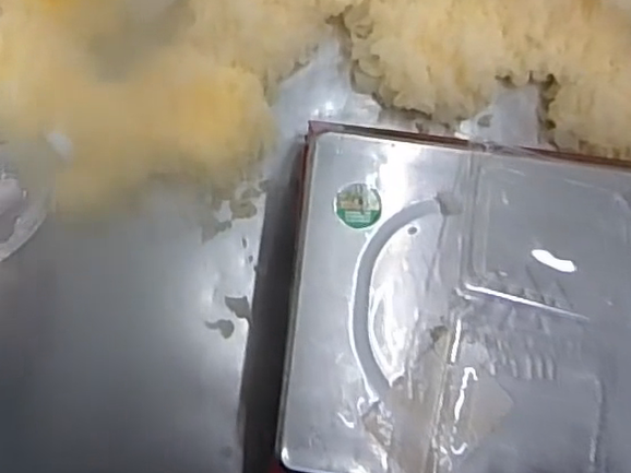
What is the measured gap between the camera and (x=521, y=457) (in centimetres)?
45.8

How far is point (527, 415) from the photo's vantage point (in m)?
0.462

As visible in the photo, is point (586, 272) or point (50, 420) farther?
point (50, 420)

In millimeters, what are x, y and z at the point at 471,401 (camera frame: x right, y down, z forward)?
(93, 98, 456)

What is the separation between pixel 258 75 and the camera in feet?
1.793

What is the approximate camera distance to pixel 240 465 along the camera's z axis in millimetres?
532

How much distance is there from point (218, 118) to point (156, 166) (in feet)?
0.218

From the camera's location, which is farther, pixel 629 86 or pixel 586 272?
pixel 629 86

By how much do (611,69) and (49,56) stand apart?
1.522 feet

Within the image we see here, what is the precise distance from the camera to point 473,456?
1.483ft

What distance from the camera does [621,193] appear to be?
470 millimetres

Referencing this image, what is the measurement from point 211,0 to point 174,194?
16.4cm

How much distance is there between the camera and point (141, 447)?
21.46 inches

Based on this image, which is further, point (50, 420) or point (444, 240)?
point (50, 420)

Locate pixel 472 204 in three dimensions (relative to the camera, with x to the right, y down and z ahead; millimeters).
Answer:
(100, -24, 458)

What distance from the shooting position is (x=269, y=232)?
550 millimetres

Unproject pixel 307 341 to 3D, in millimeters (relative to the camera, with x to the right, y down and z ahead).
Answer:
(-9, 65, 454)

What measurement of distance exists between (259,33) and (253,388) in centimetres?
28.4

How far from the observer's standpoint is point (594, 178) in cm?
46.7

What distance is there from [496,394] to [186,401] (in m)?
0.236

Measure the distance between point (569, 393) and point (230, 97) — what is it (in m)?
0.308
